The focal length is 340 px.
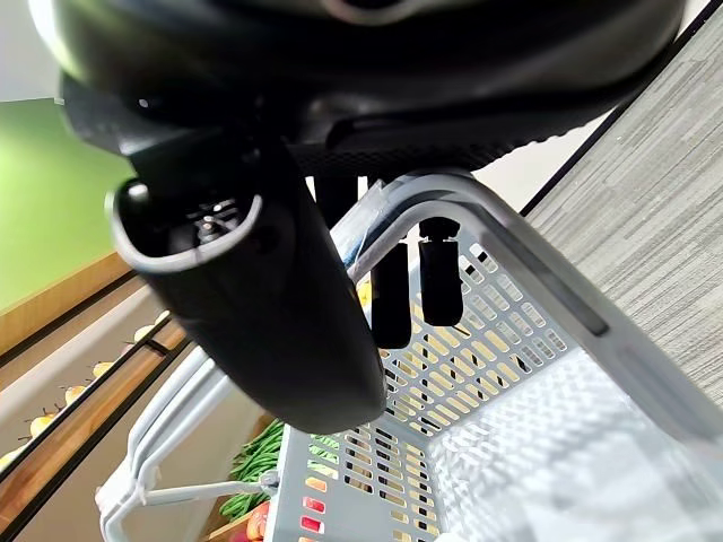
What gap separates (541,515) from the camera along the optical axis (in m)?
0.274

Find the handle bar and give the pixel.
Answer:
[497, 227]

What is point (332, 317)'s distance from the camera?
0.220 feet

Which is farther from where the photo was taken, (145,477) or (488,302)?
(488,302)

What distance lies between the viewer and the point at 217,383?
0.423 ft

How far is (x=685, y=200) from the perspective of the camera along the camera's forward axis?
3.304ft

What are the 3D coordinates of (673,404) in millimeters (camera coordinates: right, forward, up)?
(72, 77, -28)

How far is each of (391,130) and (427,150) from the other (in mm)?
14

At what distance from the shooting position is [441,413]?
37.2 centimetres

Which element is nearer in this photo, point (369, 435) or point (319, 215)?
point (319, 215)

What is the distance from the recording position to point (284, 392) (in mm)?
75

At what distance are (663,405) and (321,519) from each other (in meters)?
0.254

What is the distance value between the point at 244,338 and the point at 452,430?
1.201 ft

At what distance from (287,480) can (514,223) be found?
0.260m

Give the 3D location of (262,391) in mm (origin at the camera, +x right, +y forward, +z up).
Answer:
(-21, 74, -24)

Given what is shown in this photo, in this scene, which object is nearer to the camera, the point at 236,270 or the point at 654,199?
the point at 236,270

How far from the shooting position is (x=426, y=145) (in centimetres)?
6.8

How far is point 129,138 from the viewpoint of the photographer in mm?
55
